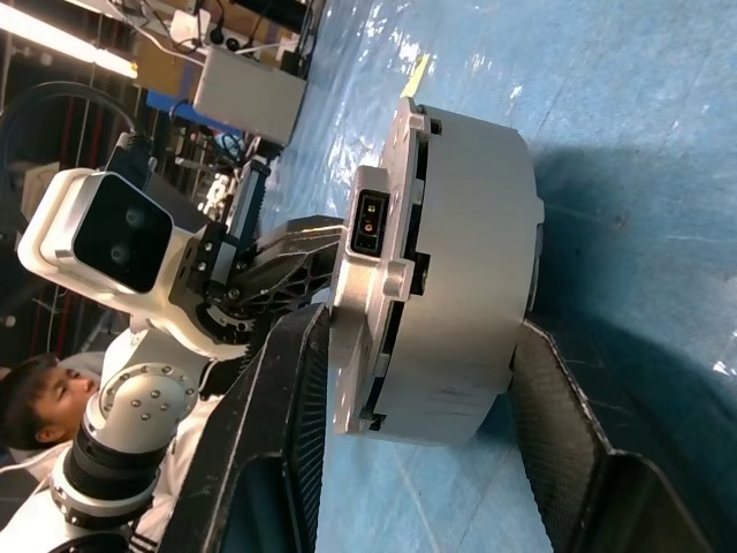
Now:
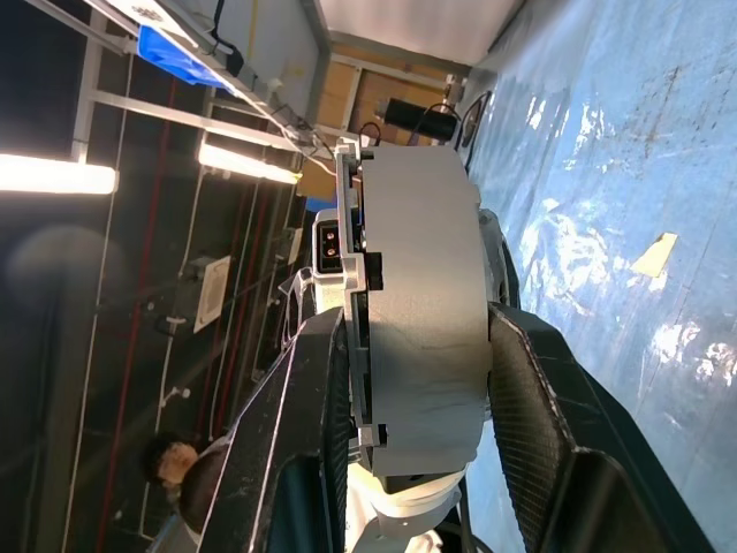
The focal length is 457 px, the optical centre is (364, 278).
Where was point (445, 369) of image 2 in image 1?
moved
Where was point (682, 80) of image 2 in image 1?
out of view
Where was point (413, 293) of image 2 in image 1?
moved
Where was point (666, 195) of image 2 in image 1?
[430, 22]
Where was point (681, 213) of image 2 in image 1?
[436, 34]
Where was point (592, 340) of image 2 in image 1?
hidden
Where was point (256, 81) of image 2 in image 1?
out of view
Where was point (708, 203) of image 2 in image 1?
[452, 18]
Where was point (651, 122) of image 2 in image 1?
out of view
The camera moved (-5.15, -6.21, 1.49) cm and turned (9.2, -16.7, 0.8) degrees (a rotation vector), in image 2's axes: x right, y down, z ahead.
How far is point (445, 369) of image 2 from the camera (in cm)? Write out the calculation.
Same point in image 1: it moved, so can't triangulate
Estimated depth ≈ 9.0 cm
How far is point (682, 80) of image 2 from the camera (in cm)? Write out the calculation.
Same point in image 1: out of view, so can't triangulate
Estimated depth ≈ 26.2 cm
